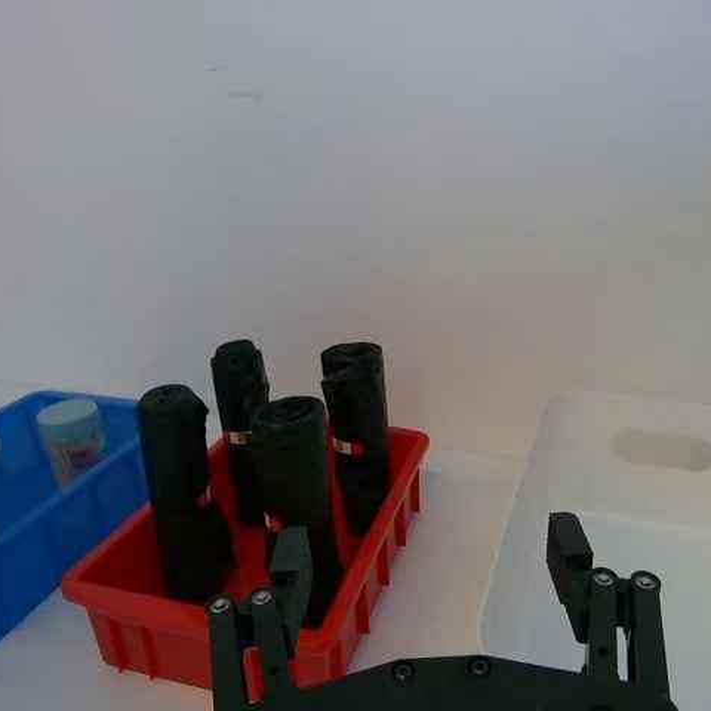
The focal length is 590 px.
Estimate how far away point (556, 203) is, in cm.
50.3
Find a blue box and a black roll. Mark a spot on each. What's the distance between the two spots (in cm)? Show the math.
Blue box: at (48, 526), depth ≈ 42.1 cm
Black roll: at (196, 547), depth ≈ 39.8 cm
Gap in the image plane ≈ 11.8 cm
Depth gap = 42.1 - 39.8 = 2.3 cm
Straight-line distance = √(gap in the image plane² + depth gap²) = √(11.8² + 2.3²) = 12.0 cm
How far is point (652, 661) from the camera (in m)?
0.122
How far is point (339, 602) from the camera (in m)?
0.334
